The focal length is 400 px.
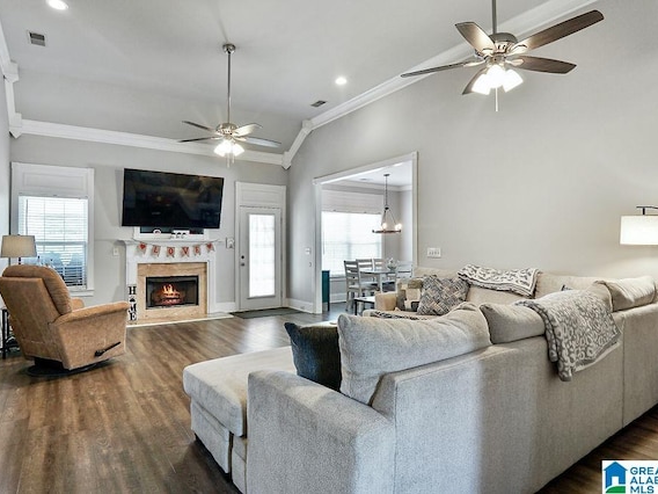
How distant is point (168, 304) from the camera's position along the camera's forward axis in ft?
22.7

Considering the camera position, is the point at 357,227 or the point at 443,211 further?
the point at 357,227

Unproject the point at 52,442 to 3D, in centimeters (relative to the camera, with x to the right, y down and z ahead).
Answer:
(-178, 126, 256)

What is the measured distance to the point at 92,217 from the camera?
6.18 metres

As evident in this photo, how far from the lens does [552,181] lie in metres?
4.05

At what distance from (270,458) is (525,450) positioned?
1172 millimetres

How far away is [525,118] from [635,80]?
95 cm

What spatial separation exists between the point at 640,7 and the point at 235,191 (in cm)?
606

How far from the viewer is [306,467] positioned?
4.78ft

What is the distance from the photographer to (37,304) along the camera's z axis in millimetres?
3697

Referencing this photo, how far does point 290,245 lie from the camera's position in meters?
8.02

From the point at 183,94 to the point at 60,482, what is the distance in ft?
17.4

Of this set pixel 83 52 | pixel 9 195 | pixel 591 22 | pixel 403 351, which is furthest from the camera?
pixel 9 195

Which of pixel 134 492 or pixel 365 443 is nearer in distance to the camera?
pixel 365 443

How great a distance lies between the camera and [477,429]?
1.67 metres

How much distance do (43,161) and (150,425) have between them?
494 centimetres

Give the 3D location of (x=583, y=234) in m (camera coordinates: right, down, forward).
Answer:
(2.37, -0.11, 3.84)

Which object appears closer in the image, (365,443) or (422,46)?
(365,443)

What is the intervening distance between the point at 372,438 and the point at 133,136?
6644 mm

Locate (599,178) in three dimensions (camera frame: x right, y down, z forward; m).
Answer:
(2.44, -0.62, 3.72)

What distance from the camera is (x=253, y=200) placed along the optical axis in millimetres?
7726

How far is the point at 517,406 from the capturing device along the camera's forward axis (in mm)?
1835

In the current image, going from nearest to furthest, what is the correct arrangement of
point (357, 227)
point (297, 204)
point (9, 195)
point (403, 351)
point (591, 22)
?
point (403, 351) → point (591, 22) → point (9, 195) → point (297, 204) → point (357, 227)
